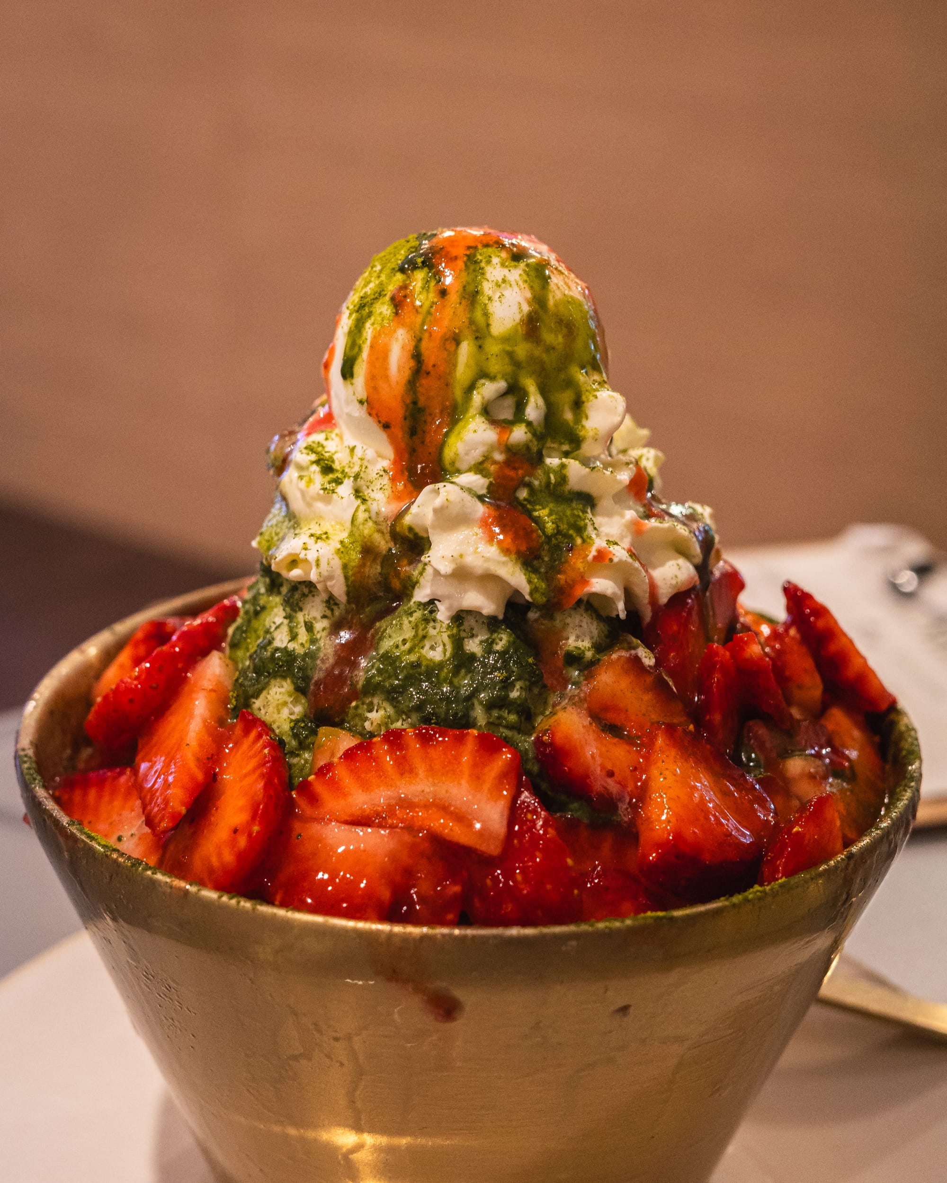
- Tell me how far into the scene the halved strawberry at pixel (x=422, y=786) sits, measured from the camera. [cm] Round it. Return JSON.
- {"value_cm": 30}
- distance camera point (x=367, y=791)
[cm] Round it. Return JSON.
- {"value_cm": 30}
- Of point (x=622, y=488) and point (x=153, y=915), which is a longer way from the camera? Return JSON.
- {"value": "point (x=622, y=488)"}
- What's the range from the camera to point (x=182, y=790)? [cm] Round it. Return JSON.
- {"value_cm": 32}
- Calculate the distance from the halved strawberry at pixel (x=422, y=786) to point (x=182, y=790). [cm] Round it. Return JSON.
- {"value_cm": 5}
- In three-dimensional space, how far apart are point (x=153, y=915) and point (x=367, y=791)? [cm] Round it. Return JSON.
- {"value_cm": 4}
